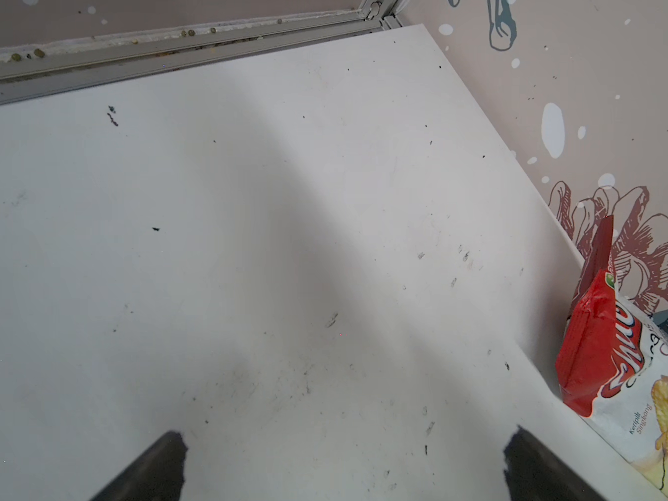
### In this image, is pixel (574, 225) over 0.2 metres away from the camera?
Yes

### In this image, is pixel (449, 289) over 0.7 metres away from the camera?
No

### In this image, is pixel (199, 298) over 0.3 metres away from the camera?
No

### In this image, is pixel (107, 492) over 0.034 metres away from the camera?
Yes

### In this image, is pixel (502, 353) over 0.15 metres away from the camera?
Yes

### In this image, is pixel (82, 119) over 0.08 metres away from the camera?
Yes

